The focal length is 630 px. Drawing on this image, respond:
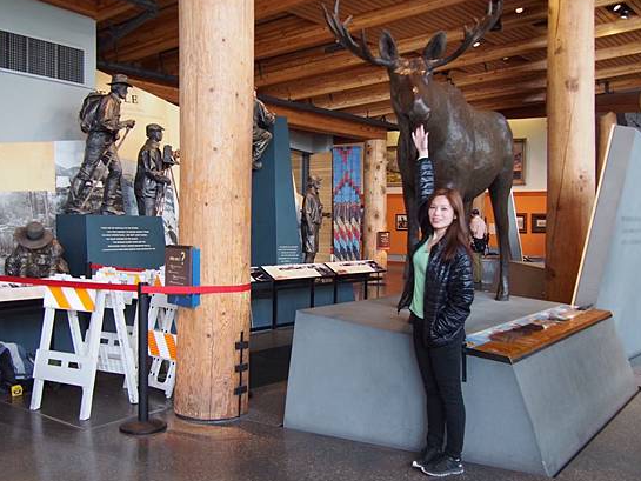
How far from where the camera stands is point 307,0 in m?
7.76

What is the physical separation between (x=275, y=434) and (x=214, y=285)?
0.91 m

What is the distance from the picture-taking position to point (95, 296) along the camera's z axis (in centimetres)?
385

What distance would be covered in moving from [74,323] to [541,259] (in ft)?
44.6

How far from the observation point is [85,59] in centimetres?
830

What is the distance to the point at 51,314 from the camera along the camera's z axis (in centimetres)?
398

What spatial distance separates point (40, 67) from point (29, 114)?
0.62 m

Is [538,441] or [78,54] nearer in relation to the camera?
[538,441]

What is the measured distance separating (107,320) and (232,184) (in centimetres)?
284

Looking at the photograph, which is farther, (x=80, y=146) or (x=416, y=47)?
(x=416, y=47)

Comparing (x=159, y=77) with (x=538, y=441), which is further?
(x=159, y=77)

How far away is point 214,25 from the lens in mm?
3599

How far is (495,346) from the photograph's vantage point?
3.03 meters

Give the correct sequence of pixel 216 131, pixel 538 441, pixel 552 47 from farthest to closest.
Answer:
pixel 552 47
pixel 216 131
pixel 538 441

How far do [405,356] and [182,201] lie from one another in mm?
1592

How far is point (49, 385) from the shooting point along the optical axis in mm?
4422

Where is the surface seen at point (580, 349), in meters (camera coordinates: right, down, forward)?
(1.52, 0.64, 3.68)

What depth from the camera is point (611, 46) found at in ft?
34.2

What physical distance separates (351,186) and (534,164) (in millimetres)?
5013

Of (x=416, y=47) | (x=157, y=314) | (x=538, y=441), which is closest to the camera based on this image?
(x=538, y=441)

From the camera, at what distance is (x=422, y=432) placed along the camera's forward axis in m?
3.13

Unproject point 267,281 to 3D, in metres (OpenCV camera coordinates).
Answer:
(-0.56, 0.43, 6.57)

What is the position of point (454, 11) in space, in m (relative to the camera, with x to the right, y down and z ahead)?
(1.93, -3.31, 9.10)
